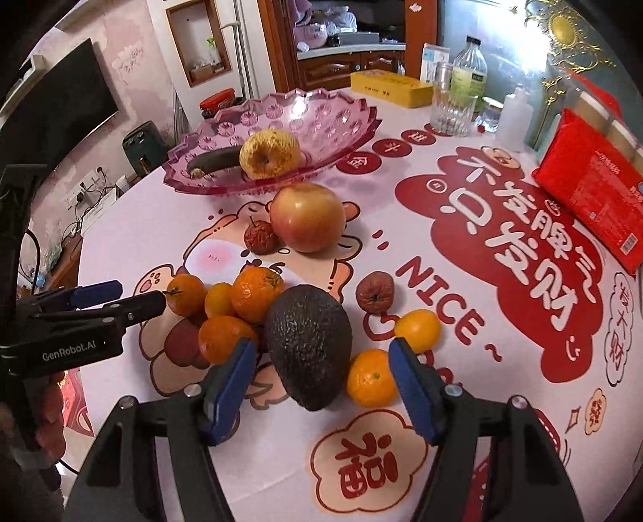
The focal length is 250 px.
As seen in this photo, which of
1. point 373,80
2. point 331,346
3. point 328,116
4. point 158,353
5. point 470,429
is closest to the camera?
point 470,429

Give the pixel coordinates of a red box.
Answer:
(595, 201)

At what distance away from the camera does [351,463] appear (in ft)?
0.449

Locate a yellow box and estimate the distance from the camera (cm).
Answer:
[392, 88], 39.2 cm

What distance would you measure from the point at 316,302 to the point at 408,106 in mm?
477

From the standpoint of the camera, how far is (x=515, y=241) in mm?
216

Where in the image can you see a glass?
(450, 109)

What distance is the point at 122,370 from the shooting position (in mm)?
181

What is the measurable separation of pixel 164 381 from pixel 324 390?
154mm

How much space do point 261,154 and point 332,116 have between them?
0.144 m

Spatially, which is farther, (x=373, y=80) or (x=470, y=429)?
(x=373, y=80)

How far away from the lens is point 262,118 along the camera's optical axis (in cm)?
33.3

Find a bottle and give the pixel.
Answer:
[468, 76]

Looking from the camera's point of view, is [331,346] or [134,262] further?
[134,262]

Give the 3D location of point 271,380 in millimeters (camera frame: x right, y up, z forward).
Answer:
(-39, -79, 174)

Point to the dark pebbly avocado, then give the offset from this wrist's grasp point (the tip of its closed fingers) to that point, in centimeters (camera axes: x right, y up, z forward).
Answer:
(308, 346), offset (-0.9, -0.4, 0.8)

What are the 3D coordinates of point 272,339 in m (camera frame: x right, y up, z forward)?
(-0.031, -0.038, 0.146)

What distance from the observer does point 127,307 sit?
4.75 inches

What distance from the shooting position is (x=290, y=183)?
0.196m

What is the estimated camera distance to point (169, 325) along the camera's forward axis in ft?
0.671

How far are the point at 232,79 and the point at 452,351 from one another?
5.496 feet

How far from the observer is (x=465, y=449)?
0.161ft
